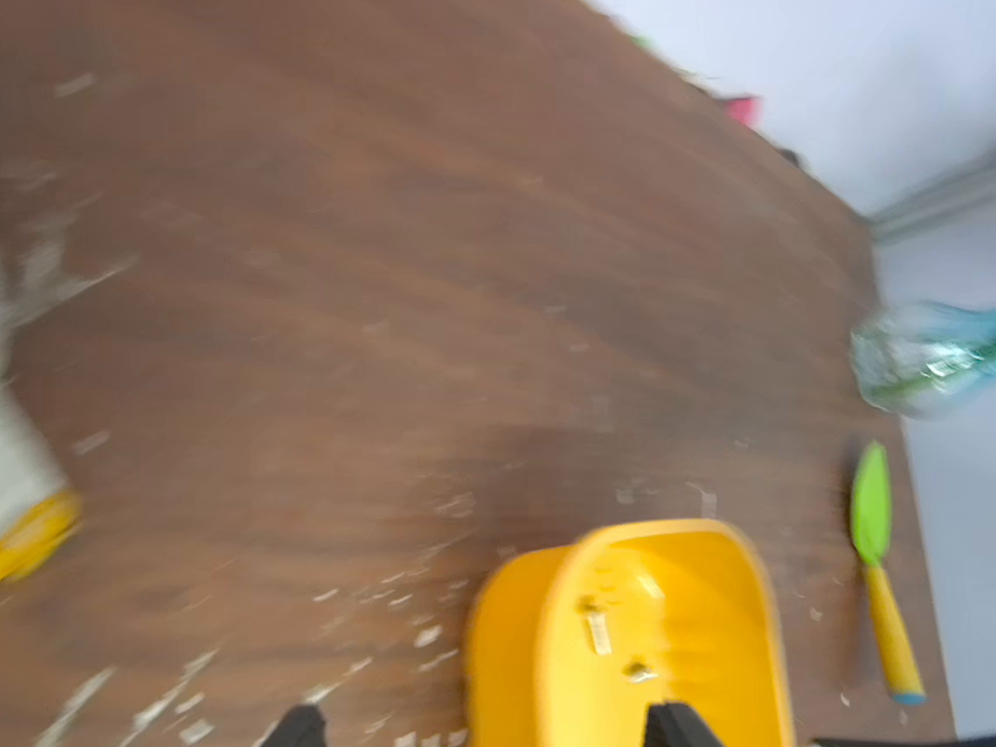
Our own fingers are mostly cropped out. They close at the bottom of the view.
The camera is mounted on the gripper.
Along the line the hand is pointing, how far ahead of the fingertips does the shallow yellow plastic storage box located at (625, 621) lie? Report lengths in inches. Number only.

7.1

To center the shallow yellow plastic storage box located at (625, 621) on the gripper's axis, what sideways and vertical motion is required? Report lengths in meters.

0.083 right, 0.163 down

